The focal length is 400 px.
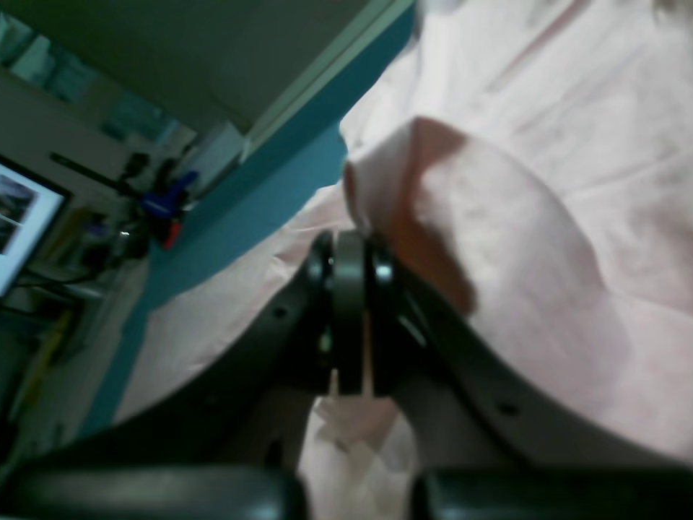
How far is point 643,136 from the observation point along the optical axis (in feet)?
0.54

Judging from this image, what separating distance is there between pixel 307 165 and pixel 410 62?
133 millimetres

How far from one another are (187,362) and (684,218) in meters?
0.40

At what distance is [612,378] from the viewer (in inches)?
5.27

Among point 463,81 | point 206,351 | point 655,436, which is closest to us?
point 655,436

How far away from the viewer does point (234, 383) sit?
63 millimetres

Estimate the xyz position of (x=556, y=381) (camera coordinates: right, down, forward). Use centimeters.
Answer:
(7.0, 4.0, 12.9)

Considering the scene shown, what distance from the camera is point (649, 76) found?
174 mm

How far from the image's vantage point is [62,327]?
0.91m

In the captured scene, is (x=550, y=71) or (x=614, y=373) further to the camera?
(x=550, y=71)

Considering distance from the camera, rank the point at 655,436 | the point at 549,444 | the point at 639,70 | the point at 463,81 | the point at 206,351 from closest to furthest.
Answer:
the point at 549,444
the point at 655,436
the point at 639,70
the point at 463,81
the point at 206,351

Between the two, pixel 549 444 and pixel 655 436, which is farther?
pixel 655 436

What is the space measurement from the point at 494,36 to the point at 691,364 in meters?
0.23

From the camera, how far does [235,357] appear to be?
0.227ft

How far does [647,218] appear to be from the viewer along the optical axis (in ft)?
0.50

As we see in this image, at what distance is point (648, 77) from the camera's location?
0.17 metres

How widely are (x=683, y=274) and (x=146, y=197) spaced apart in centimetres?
70.2

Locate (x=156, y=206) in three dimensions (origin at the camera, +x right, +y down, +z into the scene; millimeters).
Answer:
(-309, -87, 656)

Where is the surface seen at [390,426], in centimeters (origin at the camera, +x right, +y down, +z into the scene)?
(2.2, 8.2, 19.5)

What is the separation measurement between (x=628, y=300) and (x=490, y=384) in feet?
0.38

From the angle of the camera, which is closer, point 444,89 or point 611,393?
point 611,393

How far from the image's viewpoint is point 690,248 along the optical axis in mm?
138

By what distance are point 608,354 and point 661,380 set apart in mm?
17
